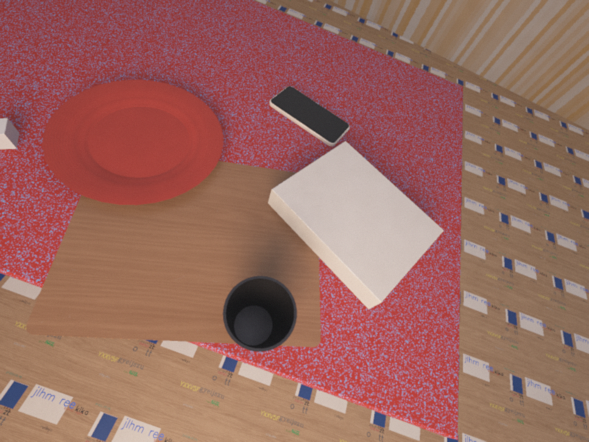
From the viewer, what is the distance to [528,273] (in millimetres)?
1609

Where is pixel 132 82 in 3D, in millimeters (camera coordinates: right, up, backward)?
(-280, 238, -524)

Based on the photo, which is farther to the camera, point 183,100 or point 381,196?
point 183,100

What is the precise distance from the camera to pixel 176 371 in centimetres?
106.4

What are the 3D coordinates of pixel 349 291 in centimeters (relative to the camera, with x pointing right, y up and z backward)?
(8.0, -10.3, -44.5)

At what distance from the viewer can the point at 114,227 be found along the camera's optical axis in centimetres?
41.4

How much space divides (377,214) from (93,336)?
0.406 metres

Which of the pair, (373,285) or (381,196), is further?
(381,196)

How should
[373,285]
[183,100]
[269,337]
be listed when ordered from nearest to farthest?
[269,337] → [373,285] → [183,100]

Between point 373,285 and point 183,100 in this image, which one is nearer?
point 373,285

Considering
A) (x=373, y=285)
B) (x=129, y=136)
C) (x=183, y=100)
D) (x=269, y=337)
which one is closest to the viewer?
(x=269, y=337)

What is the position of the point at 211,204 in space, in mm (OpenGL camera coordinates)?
(-126, 25, -463)

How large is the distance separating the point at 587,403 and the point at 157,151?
6.428 feet

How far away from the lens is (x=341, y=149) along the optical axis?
0.519 metres

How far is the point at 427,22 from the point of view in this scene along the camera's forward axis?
235.5 cm

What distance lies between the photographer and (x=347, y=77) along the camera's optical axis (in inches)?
27.07

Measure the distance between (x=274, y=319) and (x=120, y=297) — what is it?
193 millimetres

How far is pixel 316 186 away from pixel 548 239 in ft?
6.374

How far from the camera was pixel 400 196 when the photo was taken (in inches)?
19.59

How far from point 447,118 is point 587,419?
1.539 metres

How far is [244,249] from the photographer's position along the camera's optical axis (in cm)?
44.0

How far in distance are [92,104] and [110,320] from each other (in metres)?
0.347

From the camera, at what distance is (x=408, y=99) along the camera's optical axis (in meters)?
0.698
